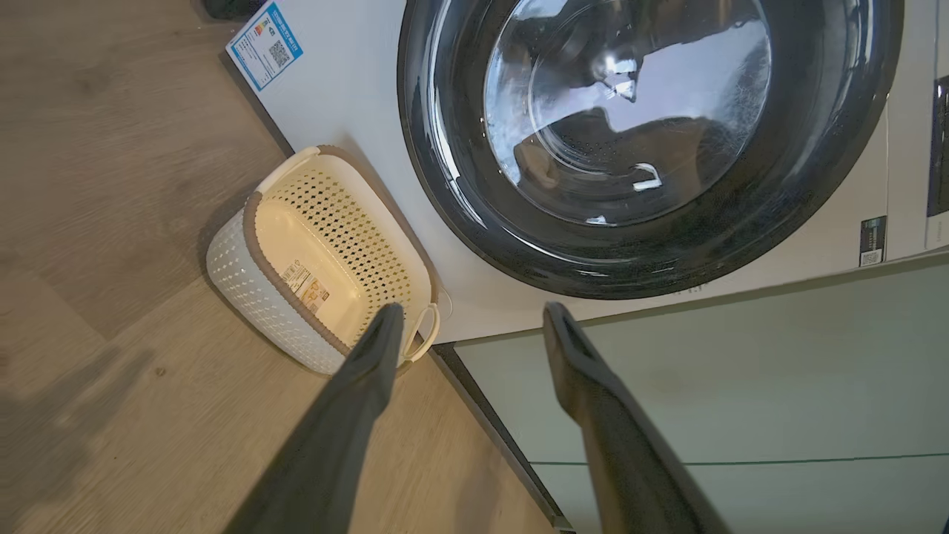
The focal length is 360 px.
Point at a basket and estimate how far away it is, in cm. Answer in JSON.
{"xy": [314, 258], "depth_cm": 58.5}
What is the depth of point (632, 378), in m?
0.614
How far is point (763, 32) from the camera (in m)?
0.335
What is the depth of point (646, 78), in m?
0.400
